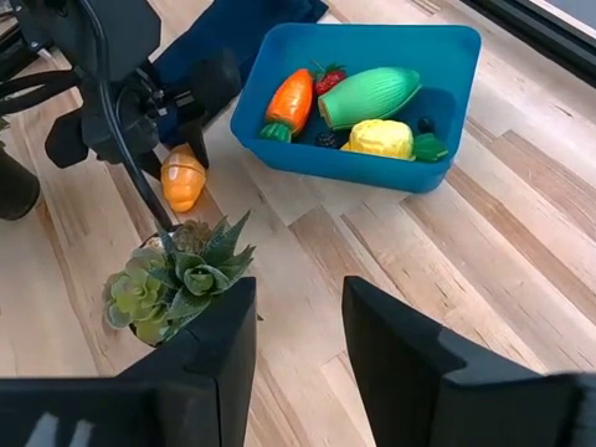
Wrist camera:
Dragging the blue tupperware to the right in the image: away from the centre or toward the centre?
away from the centre
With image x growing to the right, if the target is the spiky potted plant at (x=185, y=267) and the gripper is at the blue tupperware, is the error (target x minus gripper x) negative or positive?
negative
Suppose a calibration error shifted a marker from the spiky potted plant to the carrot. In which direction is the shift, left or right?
right
